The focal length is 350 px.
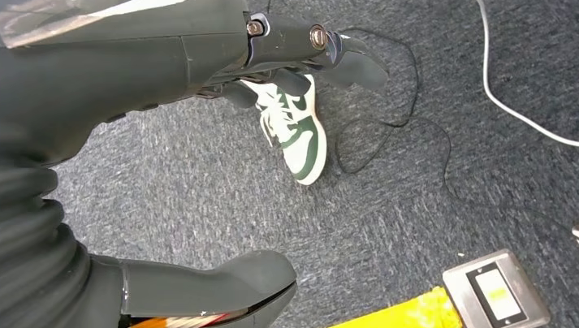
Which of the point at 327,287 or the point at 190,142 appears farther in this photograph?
the point at 190,142

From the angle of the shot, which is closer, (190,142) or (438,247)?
(438,247)

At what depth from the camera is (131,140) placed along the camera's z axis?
0.925m

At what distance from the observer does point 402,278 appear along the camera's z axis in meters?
0.617

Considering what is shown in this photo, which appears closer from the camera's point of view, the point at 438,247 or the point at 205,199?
the point at 438,247

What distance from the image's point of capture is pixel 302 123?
2.186ft

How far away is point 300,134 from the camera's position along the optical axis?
0.662 meters

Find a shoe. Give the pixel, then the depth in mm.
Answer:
(295, 123), 668 mm

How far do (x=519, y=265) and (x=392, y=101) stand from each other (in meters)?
0.383

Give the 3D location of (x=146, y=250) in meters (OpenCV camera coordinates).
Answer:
(-0.327, 0.198, 0.804)

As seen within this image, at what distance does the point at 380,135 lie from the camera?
72.3 cm

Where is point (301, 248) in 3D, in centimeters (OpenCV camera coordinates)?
(2.4, 16.8, 69.3)

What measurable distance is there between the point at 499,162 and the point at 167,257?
706 millimetres

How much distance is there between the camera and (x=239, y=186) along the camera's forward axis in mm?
786

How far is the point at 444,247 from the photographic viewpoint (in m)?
0.612

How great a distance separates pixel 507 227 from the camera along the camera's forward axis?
0.591 m

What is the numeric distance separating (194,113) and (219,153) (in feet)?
0.482

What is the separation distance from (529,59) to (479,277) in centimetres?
44.7
